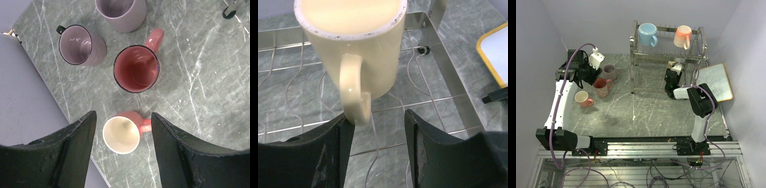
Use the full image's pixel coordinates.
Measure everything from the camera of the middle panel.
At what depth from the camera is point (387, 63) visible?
124 mm

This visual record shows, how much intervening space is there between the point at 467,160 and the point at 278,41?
0.845 ft

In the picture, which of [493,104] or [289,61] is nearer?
[493,104]

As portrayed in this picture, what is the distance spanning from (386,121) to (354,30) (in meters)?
0.145

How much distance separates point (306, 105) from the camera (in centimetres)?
22.5

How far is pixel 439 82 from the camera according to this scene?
246mm

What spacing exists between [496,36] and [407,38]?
140mm

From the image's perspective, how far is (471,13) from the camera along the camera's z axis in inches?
12.57

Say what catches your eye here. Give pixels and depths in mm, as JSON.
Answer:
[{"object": "pale yellow mug", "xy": [352, 50], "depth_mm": 101}]

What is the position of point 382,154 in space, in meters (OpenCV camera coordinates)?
(-0.005, 0.079, 0.199)

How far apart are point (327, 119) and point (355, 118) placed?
0.122 m

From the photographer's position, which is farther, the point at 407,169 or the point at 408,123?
the point at 407,169

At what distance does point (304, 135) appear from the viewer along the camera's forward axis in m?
0.087

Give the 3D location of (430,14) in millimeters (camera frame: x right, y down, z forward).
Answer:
(61, -105, 207)

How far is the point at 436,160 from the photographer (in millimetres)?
60

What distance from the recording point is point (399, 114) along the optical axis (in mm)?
222

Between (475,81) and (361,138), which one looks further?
(475,81)

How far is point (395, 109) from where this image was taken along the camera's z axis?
226mm
